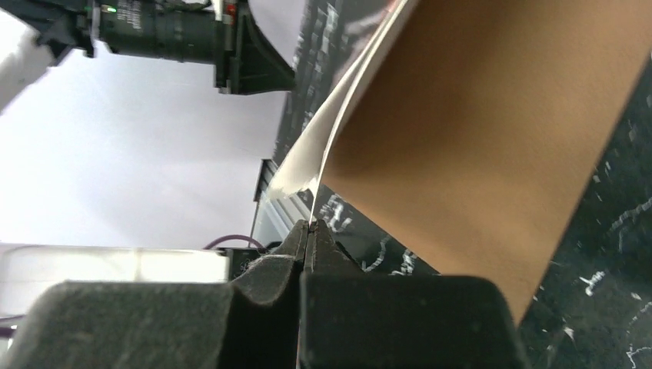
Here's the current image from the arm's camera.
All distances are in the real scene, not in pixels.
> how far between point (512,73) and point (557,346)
7.2 inches.
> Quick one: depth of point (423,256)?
11.8 inches.
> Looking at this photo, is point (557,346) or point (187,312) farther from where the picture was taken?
Point (557,346).
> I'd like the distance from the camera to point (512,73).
9.3 inches.
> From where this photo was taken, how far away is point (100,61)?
18.2 inches.
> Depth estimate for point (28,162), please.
18.9 inches.
